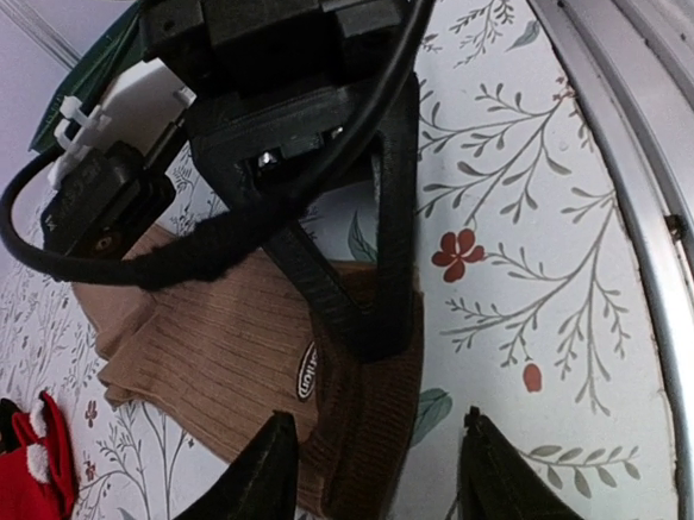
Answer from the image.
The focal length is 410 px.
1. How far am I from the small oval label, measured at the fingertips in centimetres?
About 5.0 centimeters from the small oval label.
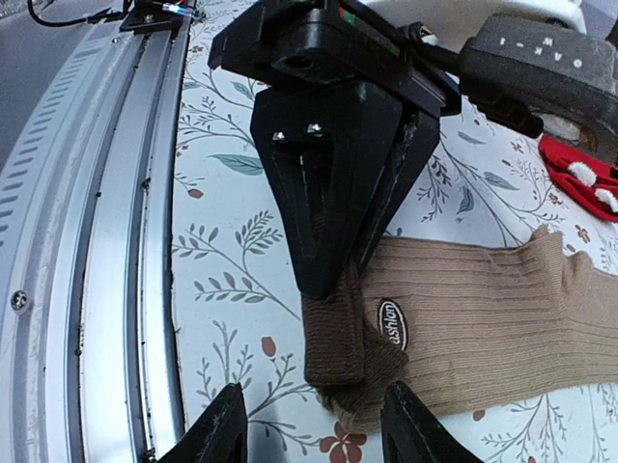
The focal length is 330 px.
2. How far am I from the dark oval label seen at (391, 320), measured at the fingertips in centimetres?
About 5.3 centimeters from the dark oval label seen at (391, 320).
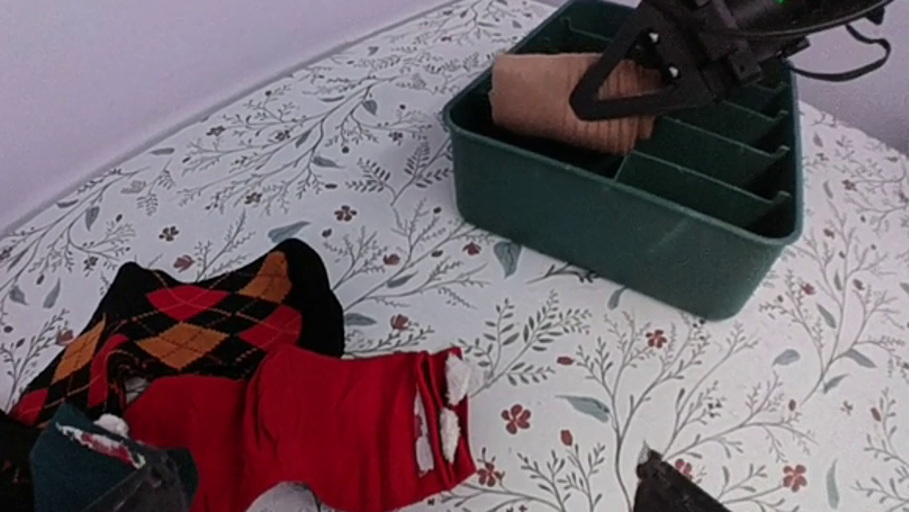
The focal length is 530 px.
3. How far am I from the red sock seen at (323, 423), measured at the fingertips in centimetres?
About 17.1 centimeters from the red sock seen at (323, 423).
